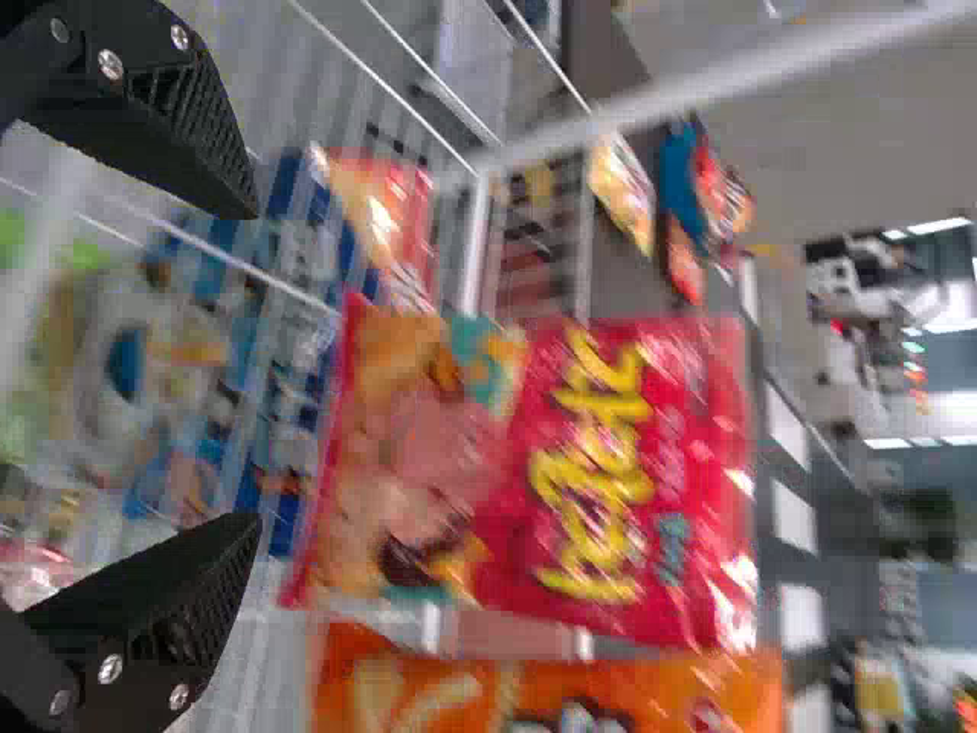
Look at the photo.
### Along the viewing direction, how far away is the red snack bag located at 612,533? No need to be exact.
27 centimetres.

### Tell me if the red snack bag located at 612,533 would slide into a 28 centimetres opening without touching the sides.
Yes.

